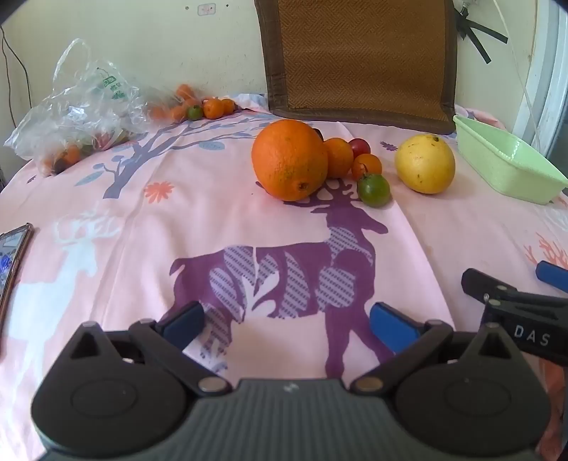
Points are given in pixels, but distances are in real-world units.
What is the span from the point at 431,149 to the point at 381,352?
0.18 metres

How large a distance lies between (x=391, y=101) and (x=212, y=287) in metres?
0.49

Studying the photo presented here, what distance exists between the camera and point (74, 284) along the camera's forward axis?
0.511ft

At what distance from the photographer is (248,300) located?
0.16 m

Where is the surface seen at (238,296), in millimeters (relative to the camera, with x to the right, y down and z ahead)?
(-32, 32, 159)

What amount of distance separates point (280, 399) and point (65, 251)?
0.791ft

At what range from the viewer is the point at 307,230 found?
7.89 inches

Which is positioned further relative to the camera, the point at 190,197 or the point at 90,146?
the point at 90,146

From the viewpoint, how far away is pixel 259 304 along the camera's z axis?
156mm

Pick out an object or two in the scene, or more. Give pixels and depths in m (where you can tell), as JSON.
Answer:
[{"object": "pink deer-print cloth", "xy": [178, 220], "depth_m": 0.207}, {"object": "red tomato", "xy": [359, 146], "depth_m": 0.257}, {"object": "green tomato", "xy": [373, 190], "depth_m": 0.210}, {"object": "orange tomato", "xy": [339, 158], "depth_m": 0.232}, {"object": "large orange", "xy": [289, 160], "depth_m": 0.185}, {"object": "phone", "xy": [14, 255]}]

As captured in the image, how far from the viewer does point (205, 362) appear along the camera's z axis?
12.9 cm

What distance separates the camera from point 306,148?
18.7cm

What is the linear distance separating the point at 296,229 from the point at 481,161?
277mm

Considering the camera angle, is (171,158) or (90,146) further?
(90,146)

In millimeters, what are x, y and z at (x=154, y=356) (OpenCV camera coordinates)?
(-42, 35, 69)

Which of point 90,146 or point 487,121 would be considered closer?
point 90,146

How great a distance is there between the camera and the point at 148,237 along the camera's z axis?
0.628 feet

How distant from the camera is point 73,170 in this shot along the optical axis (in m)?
0.29
